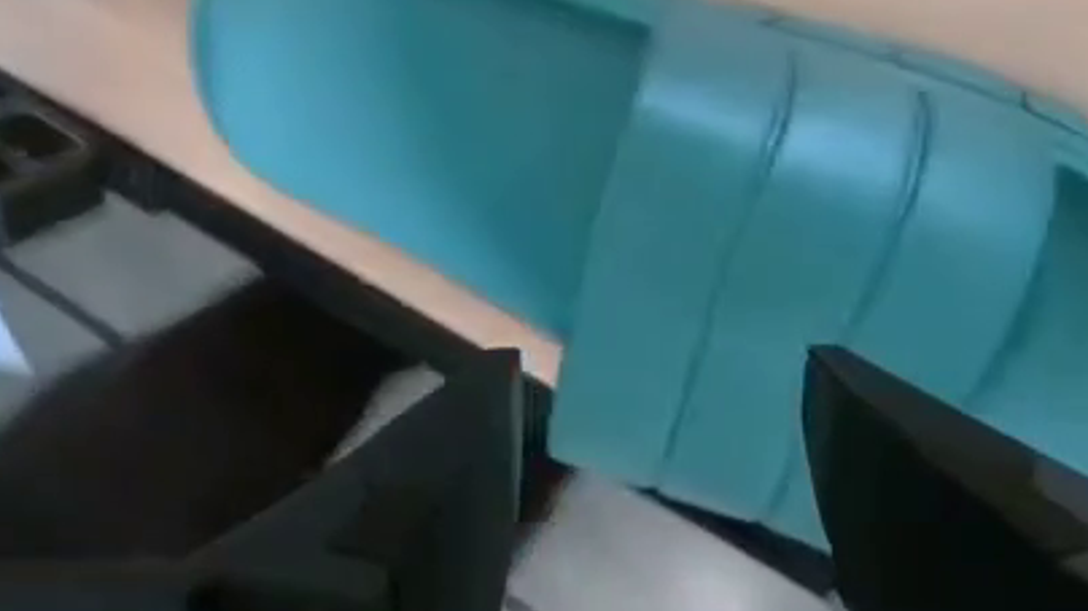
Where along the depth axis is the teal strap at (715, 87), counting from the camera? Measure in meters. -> 0.154 m
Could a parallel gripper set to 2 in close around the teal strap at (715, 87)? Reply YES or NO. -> YES
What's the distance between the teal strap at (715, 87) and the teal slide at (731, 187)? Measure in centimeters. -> 1.8 cm
